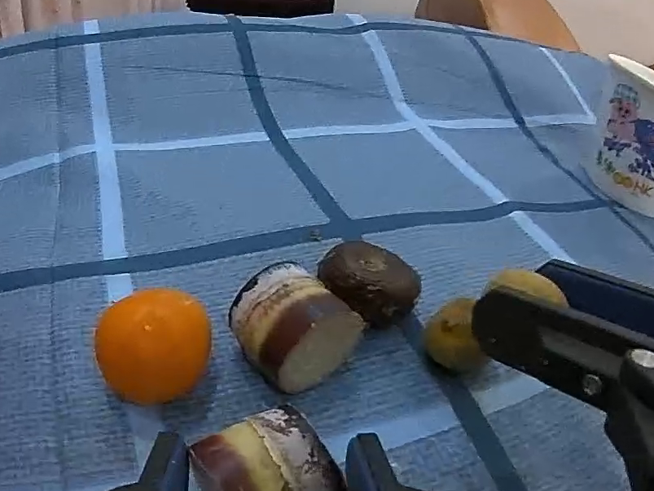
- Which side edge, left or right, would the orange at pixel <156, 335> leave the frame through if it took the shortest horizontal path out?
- Left
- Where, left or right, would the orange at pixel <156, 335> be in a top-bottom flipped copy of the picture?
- Left
